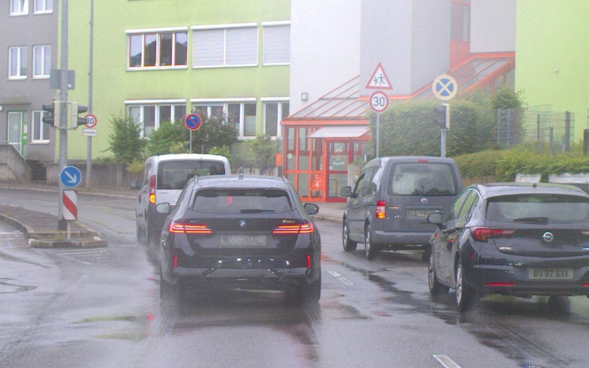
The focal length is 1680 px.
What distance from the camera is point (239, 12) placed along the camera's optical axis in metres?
73.7

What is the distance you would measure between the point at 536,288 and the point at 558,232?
674 mm

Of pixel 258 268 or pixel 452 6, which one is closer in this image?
pixel 258 268

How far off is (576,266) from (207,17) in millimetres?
58187

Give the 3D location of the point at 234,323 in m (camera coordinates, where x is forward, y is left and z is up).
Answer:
(18.53, 0.66, -1.53)

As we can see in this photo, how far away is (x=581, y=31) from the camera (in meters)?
57.3

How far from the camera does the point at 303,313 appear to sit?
61.4ft

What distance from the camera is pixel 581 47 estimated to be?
57.3m

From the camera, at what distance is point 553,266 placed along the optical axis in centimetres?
1766

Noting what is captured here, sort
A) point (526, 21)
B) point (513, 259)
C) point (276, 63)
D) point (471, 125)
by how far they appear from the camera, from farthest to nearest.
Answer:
point (276, 63) → point (526, 21) → point (471, 125) → point (513, 259)

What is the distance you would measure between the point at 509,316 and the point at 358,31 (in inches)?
1934

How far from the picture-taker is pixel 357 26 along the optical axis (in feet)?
218

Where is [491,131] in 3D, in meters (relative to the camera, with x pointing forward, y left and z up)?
(48.03, -5.63, 1.50)

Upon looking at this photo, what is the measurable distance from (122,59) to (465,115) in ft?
108

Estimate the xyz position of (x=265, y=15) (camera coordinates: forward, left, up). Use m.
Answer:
(72.74, 1.24, 7.25)

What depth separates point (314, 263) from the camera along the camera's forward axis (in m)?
18.7

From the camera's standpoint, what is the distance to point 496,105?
5131 centimetres

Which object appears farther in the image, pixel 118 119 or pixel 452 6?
pixel 118 119

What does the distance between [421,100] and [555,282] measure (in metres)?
33.0

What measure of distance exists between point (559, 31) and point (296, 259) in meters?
40.7

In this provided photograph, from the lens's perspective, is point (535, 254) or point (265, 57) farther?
point (265, 57)

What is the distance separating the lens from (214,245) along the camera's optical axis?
18.6 metres

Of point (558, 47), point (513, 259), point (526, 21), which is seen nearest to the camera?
point (513, 259)
